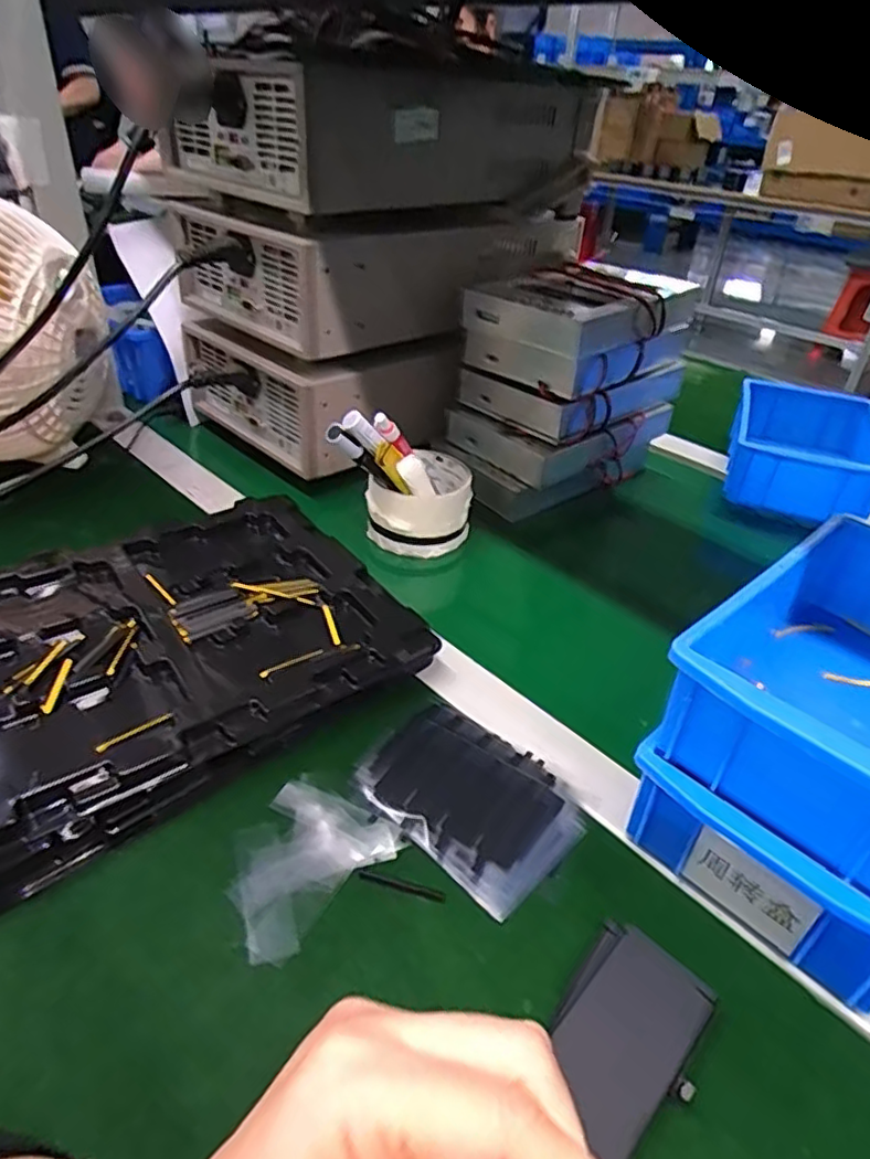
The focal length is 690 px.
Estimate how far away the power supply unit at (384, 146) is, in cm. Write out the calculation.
Opposite edges: (168, 135), (591, 135)
Real span ≈ 36.6 cm
Apparent span = 591 − 168 = 423 px
Distance = focal length × real span / apparent span = 690 × 36.6 / 423 = 59.7 cm
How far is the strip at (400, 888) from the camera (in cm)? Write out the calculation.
Opposite edges: (357, 872), (445, 899)
Real span ≈ 4.4 cm
Apparent span = √((445 − 357)² + (899 − 872)²) = 92 px
Distance = focal length × real span / apparent span = 690 × 4.4 / 92 = 33.0 cm
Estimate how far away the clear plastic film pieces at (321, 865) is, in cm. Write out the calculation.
Opposite edges: (252, 966), (395, 824)
Real span ≈ 9.7 cm
Apparent span = √((395 − 252)² + (966 − 824)²) = 202 px
Distance = focal length × real span / apparent span = 690 × 9.7 / 202 = 33.1 cm
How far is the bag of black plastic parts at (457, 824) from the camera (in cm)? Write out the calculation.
Opposite edges: (396, 730), (551, 874)
Real span ≈ 11.2 cm
Apparent span = √((551 − 396)² + (874 − 730)²) = 212 px
Distance = focal length × real span / apparent span = 690 × 11.2 / 212 = 36.5 cm
